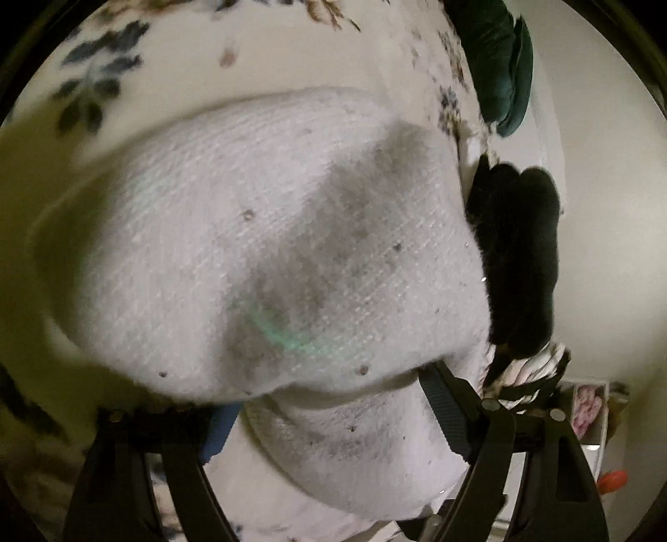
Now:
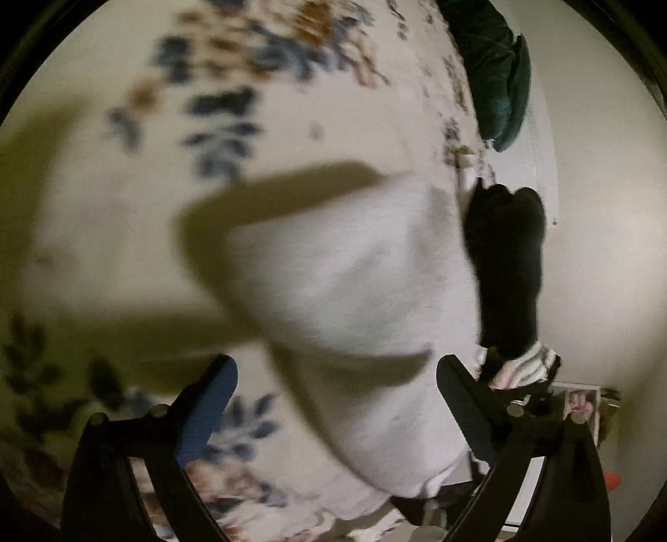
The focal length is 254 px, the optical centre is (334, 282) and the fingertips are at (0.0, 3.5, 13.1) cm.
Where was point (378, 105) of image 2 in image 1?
[343, 44]
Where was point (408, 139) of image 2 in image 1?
[390, 89]
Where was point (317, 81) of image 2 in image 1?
[244, 10]
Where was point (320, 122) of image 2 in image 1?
[241, 47]
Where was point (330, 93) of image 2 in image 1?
[262, 21]
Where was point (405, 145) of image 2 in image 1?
[385, 93]
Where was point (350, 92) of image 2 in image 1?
[296, 24]
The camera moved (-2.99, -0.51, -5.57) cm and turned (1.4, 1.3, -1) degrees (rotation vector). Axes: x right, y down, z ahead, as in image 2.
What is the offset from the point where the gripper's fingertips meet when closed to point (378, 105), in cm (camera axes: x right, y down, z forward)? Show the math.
In image 1: (343, 44)
Lens distortion: too large to triangulate
Depth ≈ 16.7 cm
Right of the camera ≈ 3.6 cm
Down from the camera ≈ -14.4 cm
Offset = (right, down, depth) - fingertips = (3.6, -14.4, 16.7) - (0.0, 3.5, 13.1) = (3.6, -17.9, 3.6) cm
Is that point where the fingertips would close? no
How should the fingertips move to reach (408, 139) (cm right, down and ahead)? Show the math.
In image 1: (390, 89)
Lens distortion: too large to triangulate
Depth ≈ 21.0 cm
Right of the camera ≈ 7.2 cm
Down from the camera ≈ -13.8 cm
Offset = (right, down, depth) - fingertips = (7.2, -13.8, 21.0) - (0.0, 3.5, 13.1) = (7.2, -17.3, 7.9) cm
Is that point where the fingertips would close? no
